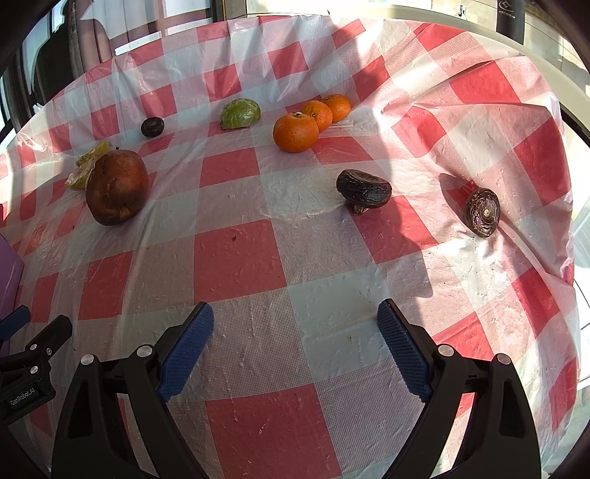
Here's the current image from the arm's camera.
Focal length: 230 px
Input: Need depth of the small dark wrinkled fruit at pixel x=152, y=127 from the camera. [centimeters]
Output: 26.5 centimeters
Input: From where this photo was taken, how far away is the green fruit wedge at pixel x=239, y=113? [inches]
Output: 9.7 inches
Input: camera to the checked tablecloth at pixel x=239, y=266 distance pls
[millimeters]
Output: 137 millimeters
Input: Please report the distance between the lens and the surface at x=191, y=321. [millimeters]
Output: 91 millimeters
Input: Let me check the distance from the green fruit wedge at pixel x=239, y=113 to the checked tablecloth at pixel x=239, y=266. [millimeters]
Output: 214 millimeters
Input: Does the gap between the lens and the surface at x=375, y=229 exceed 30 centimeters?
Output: no
